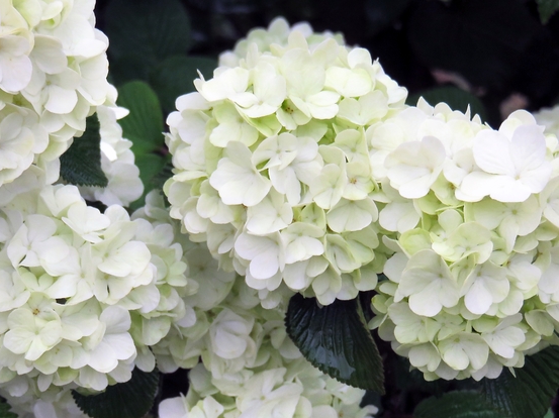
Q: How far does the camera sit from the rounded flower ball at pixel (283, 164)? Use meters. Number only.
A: 0.326
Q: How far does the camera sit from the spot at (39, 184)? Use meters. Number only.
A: 0.343
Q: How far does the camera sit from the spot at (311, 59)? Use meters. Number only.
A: 0.340
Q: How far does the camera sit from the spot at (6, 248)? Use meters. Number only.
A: 0.342
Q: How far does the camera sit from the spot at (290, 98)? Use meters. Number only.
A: 0.330
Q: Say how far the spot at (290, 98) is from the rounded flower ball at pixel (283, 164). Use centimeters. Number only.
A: 2.0
